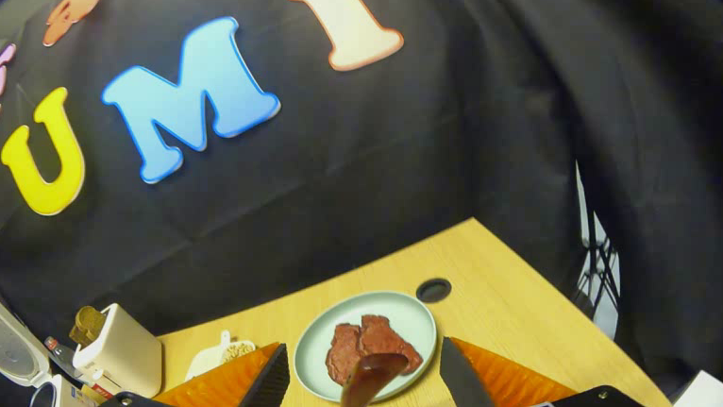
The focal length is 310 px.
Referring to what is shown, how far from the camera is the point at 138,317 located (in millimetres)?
604

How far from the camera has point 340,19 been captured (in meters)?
0.515

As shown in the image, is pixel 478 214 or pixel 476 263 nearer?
pixel 476 263

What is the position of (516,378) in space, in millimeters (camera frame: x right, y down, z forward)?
(61, 76, 89)

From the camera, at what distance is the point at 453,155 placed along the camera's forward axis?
0.606 metres

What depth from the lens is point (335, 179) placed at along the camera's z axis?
2.004 ft

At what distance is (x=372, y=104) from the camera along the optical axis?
0.571 meters

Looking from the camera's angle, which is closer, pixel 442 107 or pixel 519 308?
pixel 519 308

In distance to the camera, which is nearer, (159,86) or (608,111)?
(608,111)

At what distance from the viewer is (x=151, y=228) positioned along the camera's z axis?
57.2 centimetres

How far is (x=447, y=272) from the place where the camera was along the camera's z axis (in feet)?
1.522

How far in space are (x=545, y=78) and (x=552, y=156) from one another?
0.607 feet

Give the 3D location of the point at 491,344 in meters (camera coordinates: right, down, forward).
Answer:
(0.156, 0.189, 0.303)

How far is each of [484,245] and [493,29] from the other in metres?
0.503

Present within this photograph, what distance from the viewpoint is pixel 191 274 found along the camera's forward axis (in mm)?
617

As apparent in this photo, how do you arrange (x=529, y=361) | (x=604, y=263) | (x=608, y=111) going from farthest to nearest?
(x=604, y=263) → (x=608, y=111) → (x=529, y=361)

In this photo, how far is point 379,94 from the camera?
1.859 feet

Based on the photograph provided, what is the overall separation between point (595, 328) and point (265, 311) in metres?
0.555

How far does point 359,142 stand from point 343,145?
0.033m

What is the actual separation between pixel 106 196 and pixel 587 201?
110.5cm

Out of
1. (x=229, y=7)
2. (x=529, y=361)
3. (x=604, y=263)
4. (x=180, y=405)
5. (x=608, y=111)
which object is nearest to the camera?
(x=180, y=405)

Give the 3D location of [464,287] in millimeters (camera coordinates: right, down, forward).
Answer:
(153, 139, 415)

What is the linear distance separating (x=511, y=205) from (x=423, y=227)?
0.666ft
